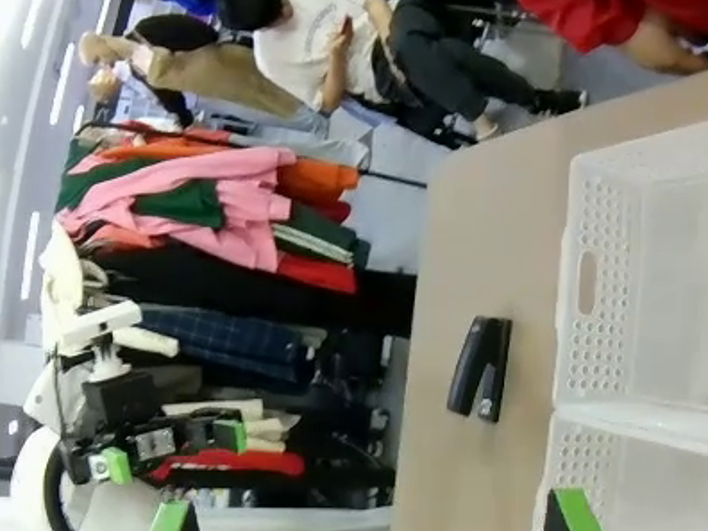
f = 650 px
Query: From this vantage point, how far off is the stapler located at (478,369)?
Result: 69 cm.
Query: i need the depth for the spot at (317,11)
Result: 221 cm.
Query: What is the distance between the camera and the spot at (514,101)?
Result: 193 cm.
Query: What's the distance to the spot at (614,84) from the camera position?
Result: 179 cm.
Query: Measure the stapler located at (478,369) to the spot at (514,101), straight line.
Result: 144 cm.
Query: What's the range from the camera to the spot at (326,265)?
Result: 190 cm.
